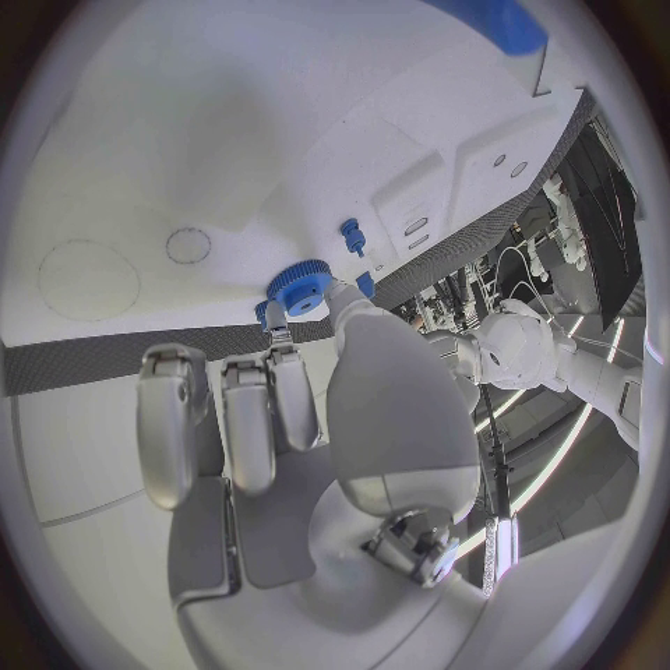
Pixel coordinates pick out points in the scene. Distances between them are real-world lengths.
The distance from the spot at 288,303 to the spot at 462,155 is 16.2 centimeters.
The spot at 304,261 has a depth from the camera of 14.4 centimeters.
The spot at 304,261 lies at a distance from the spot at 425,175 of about 10.0 centimeters.
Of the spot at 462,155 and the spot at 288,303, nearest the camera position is the spot at 462,155.
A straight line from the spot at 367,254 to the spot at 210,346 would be 21.7 centimeters long.
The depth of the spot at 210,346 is 22.3 centimeters.
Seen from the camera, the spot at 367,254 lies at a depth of 18.2 centimeters.
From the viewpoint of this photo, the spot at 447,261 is 35.9 centimeters away.
